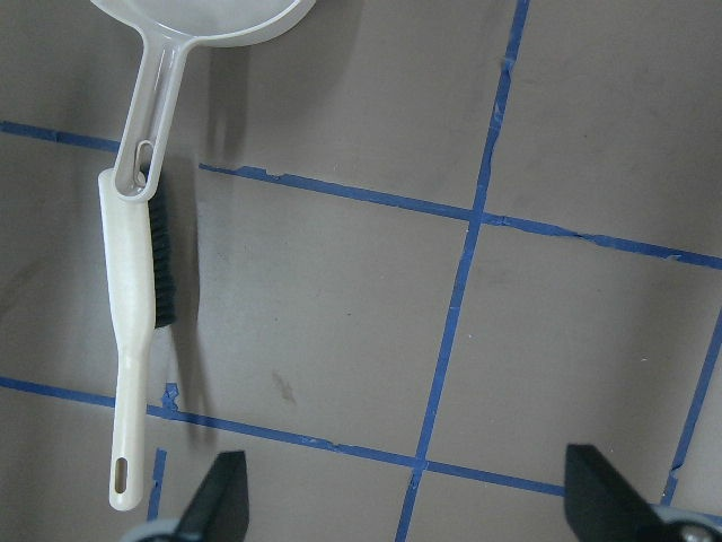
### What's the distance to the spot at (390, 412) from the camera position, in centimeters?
49.6

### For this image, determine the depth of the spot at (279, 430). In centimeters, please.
50.2

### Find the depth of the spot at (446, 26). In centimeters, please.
44.2

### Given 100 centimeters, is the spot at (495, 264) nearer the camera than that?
yep

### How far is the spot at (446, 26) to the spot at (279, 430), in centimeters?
39.4

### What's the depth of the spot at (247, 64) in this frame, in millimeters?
453

